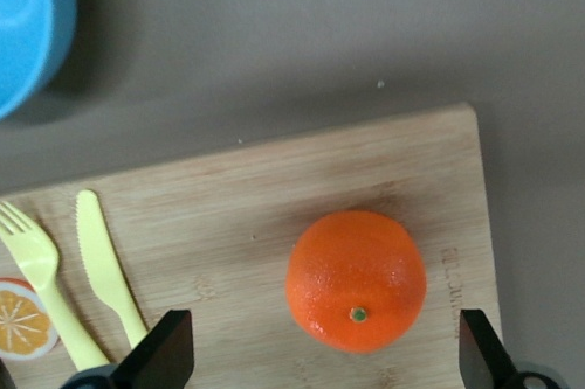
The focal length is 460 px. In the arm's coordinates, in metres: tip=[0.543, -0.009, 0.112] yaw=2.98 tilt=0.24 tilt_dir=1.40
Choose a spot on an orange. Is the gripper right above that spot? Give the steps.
Orange: pixel (355, 280)
Going straight down, the gripper lands at: (335, 223)
Gap right in the image ≈ 0.009 m
Gap up in the image ≈ -0.020 m
Image right, in the arm's axes = (cos(yaw), sin(yaw)) = (cos(2.98), sin(2.98)) = (-0.987, 0.161)
Image up, in the arm's axes = (-sin(yaw), cos(yaw)) = (-0.161, -0.987)
Move = gap right × image right + gap up × image up = 0.009 × (-0.987, 0.161) + (-0.020) × (-0.161, -0.987) = (-0.006, 0.021) m
Target = tip + move = (0.543, -0.009) + (-0.006, 0.021) = (0.537, 0.012) m
Length of the move = √((-0.006)² + 0.021²) = 0.022 m
Lined up (within 0.02 m)? 0.022 ≥ 0.02, so no
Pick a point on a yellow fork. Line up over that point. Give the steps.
Yellow fork: pixel (31, 262)
Going straight down, the gripper lands at: (335, 223)
Gap right in the image ≈ -0.184 m
Gap up in the image ≈ -0.034 m
Image right, in the arm's axes = (cos(yaw), sin(yaw)) = (cos(2.98), sin(2.98)) = (-0.987, 0.161)
Image up, in the arm's axes = (-sin(yaw), cos(yaw)) = (-0.161, -0.987)
Move = gap right × image right + gap up × image up = -0.184 × (-0.987, 0.161) + (-0.034) × (-0.161, -0.987) = (0.187, 0.004) m
Target = tip + move = (0.543, -0.009) + (0.187, 0.004) = (0.730, -0.005) m
Length of the move = √(0.187² + 0.004²) = 0.187 m
Already lined up (within 0.02 m)? 0.187 ≥ 0.02, so no
